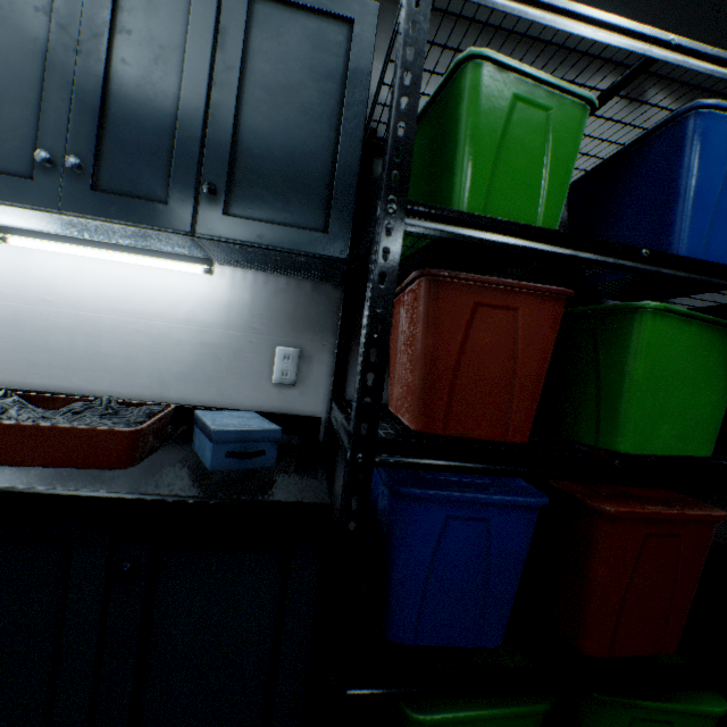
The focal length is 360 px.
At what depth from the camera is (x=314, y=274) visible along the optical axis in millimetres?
1188

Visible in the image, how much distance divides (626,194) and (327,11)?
0.95 m

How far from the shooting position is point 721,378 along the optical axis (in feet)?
3.24

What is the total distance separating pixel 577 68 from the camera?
4.68ft

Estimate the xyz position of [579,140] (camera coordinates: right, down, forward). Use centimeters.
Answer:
(52, -54, 88)

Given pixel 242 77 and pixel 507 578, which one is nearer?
pixel 507 578

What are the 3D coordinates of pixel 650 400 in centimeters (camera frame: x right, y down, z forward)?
(70, 9, 89)

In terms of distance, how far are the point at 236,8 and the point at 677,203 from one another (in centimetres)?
119

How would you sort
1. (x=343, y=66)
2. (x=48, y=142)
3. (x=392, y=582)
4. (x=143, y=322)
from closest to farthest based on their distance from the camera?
(x=392, y=582) < (x=48, y=142) < (x=343, y=66) < (x=143, y=322)

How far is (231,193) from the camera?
937mm

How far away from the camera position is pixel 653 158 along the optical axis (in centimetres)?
94

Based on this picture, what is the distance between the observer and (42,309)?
1146 millimetres

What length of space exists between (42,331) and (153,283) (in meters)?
0.36

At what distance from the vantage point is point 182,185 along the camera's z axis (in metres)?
0.91

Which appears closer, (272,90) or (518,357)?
(518,357)

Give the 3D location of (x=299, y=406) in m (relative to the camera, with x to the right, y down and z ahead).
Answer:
(-0.23, 0.15, 1.29)

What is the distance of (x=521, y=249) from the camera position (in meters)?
0.75

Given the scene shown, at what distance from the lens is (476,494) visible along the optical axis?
2.54 ft

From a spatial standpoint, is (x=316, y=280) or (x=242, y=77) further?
(x=316, y=280)

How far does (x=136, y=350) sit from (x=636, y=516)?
1.45 m

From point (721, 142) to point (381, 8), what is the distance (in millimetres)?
1164

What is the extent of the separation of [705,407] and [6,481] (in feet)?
5.23

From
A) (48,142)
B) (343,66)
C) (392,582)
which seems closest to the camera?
(392,582)
